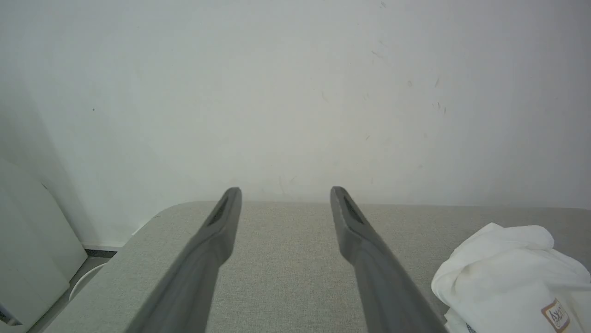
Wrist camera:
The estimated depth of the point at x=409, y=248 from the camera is 0.38 m.
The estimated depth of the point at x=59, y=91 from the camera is 0.61 m.
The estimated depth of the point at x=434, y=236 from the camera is 0.40 m.
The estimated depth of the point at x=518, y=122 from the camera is 0.55 m.
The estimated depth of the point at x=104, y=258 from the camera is 0.88 m.
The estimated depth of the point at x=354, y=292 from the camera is 0.30 m.
